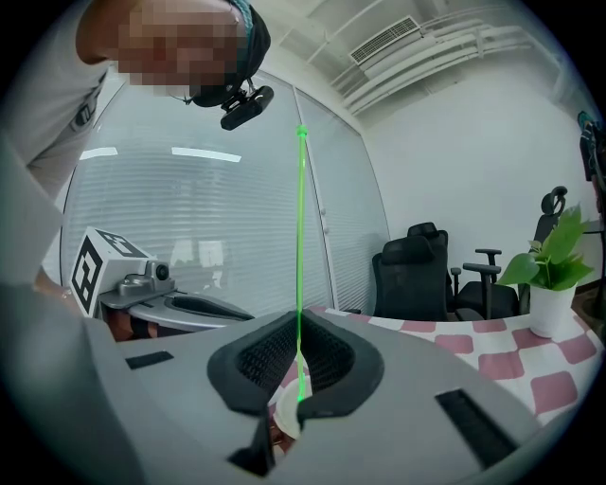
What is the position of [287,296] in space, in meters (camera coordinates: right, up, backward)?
(-0.063, -0.234, -0.565)

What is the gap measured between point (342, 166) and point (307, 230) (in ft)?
2.249

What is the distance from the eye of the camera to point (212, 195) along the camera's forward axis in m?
0.446

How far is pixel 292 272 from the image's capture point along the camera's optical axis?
0.598 meters

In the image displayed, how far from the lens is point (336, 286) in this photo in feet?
2.439

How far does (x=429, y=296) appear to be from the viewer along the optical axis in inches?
24.52

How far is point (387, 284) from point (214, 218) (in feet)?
3.390

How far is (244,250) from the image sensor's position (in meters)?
0.492

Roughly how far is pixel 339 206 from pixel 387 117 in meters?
1.793

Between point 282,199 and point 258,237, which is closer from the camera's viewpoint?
point 258,237

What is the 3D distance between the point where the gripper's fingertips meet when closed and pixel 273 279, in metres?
0.459

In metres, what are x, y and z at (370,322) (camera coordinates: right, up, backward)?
(0.196, -0.238, -0.353)

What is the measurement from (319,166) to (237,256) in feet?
2.356

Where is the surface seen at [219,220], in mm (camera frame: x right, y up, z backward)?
(-289, 68, -452)

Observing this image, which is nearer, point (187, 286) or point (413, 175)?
point (187, 286)

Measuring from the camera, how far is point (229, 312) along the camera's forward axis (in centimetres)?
12.5

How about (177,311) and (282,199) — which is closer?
(177,311)

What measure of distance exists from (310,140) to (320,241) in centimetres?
67.2

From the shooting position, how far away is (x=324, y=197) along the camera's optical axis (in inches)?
31.50

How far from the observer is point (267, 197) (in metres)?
0.582

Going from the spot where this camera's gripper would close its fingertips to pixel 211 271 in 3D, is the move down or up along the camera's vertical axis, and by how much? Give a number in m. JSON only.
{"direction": "down", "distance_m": 0.050}

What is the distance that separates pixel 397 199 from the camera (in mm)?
1492

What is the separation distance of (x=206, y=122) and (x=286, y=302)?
33.63 inches

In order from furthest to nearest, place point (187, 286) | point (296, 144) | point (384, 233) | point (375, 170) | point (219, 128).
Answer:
1. point (375, 170)
2. point (384, 233)
3. point (296, 144)
4. point (219, 128)
5. point (187, 286)

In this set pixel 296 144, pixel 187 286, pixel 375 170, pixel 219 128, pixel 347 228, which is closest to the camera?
pixel 187 286

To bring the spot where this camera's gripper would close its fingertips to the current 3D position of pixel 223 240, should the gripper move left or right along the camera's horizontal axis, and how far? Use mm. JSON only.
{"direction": "left", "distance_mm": 263}

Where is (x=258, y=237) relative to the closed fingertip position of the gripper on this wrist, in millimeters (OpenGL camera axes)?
(-161, 62, -428)
